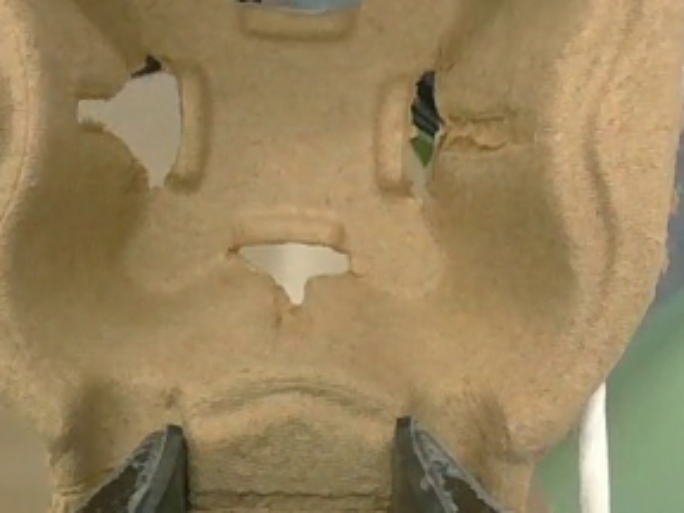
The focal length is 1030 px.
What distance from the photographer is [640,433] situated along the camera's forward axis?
430mm

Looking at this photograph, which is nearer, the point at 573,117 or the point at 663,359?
the point at 573,117

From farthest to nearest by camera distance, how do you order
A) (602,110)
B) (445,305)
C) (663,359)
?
(663,359), (445,305), (602,110)

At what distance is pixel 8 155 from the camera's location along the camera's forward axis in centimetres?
13.4

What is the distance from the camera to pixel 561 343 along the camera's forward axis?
0.146m

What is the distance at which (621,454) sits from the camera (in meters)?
0.443

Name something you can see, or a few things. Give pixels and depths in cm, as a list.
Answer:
- moulded pulp cup carrier (295,119): 17.0 cm

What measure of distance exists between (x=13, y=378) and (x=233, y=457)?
0.032 meters

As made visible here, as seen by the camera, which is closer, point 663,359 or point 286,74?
point 286,74

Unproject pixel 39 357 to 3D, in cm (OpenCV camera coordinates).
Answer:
(-4.1, 1.4, 13.8)

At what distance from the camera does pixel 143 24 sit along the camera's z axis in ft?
0.535

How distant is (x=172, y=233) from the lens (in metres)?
0.164

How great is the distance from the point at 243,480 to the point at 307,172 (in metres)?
0.053

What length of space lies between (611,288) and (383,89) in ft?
0.167

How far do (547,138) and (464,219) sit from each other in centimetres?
2.5

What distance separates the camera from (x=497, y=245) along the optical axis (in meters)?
0.157

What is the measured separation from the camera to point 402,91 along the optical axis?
170 millimetres

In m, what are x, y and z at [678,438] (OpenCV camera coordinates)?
(0.134, 0.073, 0.412)
